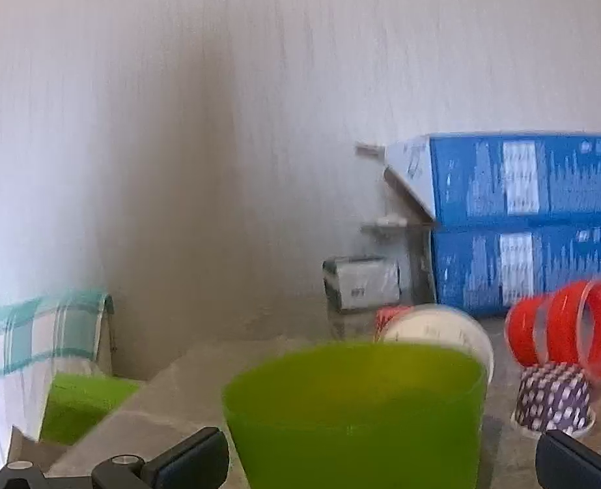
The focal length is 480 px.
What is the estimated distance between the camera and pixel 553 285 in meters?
0.499

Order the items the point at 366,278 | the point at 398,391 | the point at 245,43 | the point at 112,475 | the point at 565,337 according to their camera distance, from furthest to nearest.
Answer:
1. the point at 245,43
2. the point at 366,278
3. the point at 565,337
4. the point at 398,391
5. the point at 112,475

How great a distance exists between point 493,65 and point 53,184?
2.803 feet

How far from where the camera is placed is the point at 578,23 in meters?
0.722

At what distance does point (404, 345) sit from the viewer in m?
0.144

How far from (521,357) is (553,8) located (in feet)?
2.398

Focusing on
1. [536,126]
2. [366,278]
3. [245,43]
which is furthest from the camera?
[245,43]

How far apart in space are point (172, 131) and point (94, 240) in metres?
0.252

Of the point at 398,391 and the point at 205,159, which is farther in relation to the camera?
the point at 205,159

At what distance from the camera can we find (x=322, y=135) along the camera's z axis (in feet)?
2.646

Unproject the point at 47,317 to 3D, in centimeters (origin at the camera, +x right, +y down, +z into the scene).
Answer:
(-47.4, 11.4, 80.7)

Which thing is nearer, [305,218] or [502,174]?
[502,174]

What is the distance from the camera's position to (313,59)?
804 mm

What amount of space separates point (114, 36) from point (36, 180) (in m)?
0.324

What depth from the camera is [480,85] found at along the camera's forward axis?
76.0 cm

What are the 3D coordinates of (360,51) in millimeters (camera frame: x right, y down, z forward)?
(91, -335, 790)

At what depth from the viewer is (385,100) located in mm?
787

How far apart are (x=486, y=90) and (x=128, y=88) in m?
0.647

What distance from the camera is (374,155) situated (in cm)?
79.3

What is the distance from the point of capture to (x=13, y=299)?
0.927m

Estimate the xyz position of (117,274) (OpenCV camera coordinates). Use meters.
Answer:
(-0.349, 0.046, 0.877)

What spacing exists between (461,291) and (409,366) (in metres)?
0.408

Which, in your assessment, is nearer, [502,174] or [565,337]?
[565,337]
